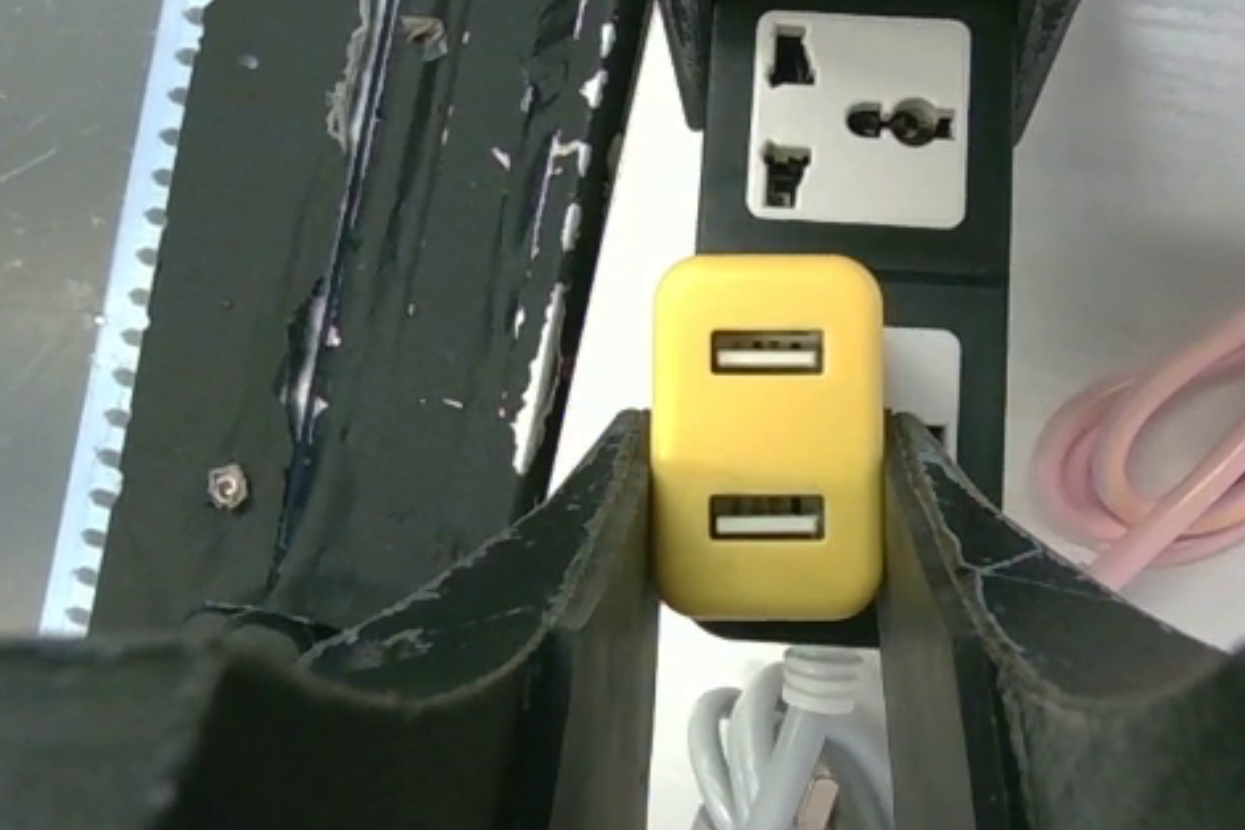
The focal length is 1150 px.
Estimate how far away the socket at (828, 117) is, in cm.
18.1
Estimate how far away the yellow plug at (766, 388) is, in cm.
12.4
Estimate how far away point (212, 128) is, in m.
0.295
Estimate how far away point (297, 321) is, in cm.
28.8
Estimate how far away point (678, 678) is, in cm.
27.1
